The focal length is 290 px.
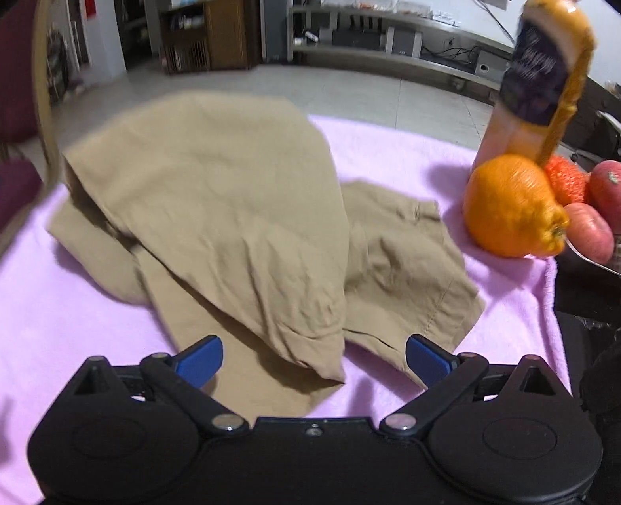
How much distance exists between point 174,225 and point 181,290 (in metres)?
0.051

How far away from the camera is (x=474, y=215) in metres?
0.232

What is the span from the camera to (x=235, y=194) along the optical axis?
0.218 meters

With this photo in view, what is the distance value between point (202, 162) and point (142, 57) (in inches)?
163.41

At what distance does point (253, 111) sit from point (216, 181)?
10.6 centimetres

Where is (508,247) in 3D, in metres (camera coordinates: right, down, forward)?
(0.165, -0.006, 0.204)

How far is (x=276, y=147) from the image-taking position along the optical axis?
0.253 meters

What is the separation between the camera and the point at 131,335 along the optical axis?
0.187m

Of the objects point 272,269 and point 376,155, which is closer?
point 272,269

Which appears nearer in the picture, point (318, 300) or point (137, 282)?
point (318, 300)

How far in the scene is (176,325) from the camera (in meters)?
0.170

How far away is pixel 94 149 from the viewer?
0.206 meters

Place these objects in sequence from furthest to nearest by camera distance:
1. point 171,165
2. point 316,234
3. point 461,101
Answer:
point 461,101, point 171,165, point 316,234

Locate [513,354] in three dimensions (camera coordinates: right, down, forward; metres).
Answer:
(0.158, 0.078, 0.178)

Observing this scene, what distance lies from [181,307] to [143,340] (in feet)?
0.161

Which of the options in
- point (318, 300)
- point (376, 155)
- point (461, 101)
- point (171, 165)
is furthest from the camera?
point (461, 101)

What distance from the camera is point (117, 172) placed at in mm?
221

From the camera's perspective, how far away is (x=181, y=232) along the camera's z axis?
199 mm

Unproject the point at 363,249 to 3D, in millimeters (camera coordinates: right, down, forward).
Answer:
(36, -2, 194)

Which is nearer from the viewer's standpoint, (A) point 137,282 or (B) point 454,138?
(A) point 137,282

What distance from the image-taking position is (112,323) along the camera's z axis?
192 mm

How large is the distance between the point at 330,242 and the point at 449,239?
11.7 centimetres

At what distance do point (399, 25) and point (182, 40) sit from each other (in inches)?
63.36
